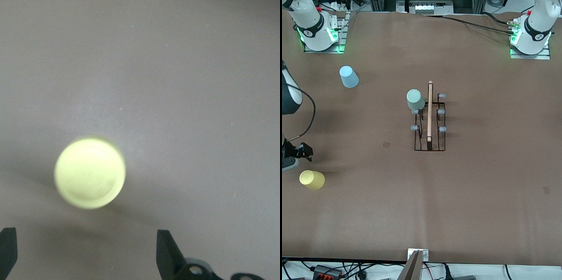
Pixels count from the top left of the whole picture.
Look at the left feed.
Distance the end effector must still advance to come level with the yellow cup at pixel (89, 172)?
A: 0.015 m
B: 0.028 m
C: 0.008 m
Answer: B
